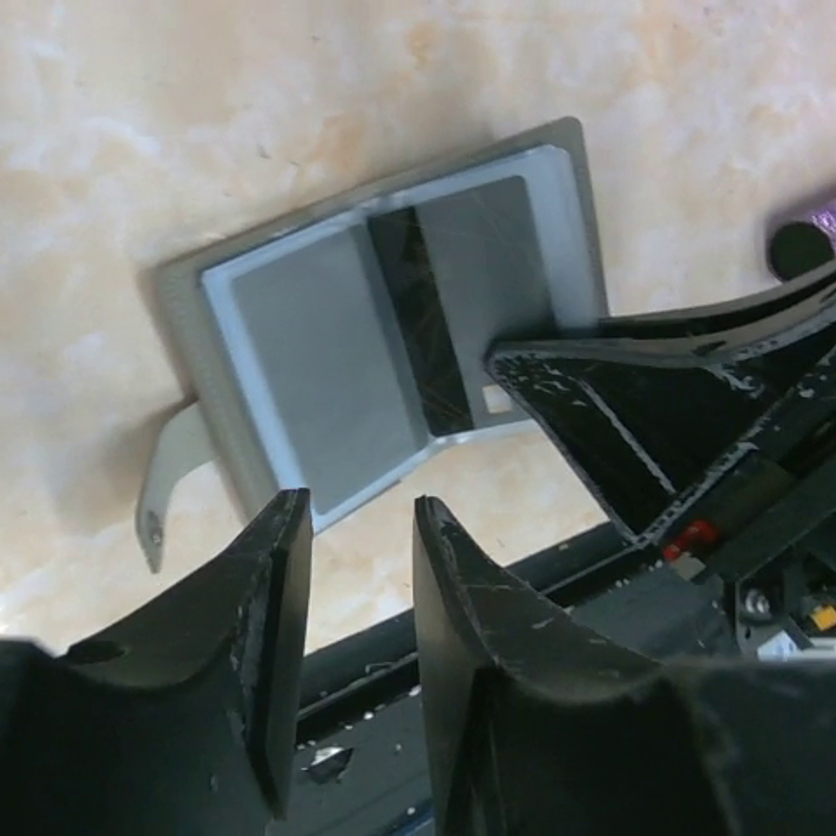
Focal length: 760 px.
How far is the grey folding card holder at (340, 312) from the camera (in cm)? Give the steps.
Physical size ~ 15.2 cm
Edge pixels: (165, 425), (598, 260)
Size in the image = sqrt((598 - 165)**2 + (425 - 260)**2) = 463 px
Distance from the camera = focal length * physical size / size in the image = 760 * 15.2 / 463 = 25.0 cm
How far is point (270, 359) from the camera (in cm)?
24.0
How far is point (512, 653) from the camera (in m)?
0.072
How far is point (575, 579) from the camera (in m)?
0.358
